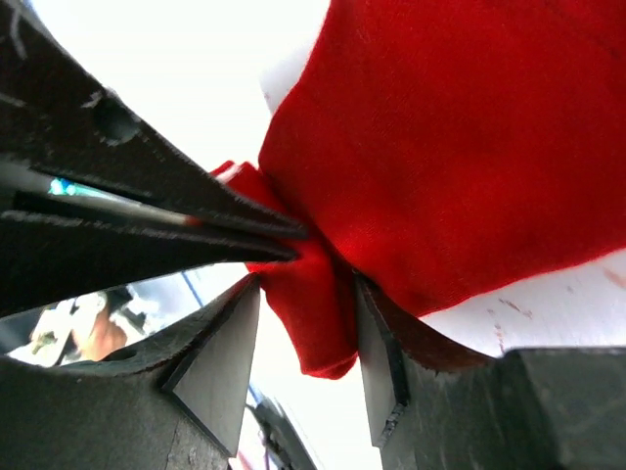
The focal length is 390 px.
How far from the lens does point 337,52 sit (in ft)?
0.34

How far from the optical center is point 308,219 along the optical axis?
0.14 metres

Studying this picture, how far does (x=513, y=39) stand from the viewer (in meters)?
0.07

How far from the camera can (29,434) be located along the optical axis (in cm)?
3.9

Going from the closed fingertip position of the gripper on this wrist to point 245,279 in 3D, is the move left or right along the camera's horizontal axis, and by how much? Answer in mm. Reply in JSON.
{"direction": "left", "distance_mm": 22}

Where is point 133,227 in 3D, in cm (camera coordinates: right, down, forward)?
(-4.0, -0.1, 8.1)

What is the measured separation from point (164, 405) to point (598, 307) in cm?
9.3

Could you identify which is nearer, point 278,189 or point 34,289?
point 34,289

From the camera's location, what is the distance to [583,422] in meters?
0.03

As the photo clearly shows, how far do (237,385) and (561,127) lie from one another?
0.338 feet

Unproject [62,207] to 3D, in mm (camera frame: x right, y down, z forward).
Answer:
(-48, -5, 71)

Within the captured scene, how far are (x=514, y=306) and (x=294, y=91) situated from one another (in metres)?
0.09

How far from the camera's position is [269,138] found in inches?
5.18

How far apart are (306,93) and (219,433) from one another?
0.319 ft

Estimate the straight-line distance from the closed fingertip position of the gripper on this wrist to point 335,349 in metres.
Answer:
0.03

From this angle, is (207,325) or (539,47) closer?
(539,47)

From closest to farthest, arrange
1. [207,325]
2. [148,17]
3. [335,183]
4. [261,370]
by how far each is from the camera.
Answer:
1. [207,325]
2. [335,183]
3. [148,17]
4. [261,370]

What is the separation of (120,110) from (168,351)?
0.05m

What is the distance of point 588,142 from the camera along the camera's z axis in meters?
0.07

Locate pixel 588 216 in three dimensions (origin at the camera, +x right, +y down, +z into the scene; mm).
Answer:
(55, -3, 79)

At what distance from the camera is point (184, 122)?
20.8 cm

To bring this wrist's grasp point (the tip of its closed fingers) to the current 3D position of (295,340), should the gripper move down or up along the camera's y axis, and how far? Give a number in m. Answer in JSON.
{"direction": "down", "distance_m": 0.020}

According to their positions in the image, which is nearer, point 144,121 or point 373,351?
point 144,121

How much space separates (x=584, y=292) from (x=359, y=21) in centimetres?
8.4

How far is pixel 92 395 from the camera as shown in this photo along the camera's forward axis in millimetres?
48

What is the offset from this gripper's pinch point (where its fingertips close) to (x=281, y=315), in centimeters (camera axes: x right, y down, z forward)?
(-0.9, 1.2, -0.7)

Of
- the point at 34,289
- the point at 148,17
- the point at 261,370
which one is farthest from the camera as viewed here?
the point at 261,370
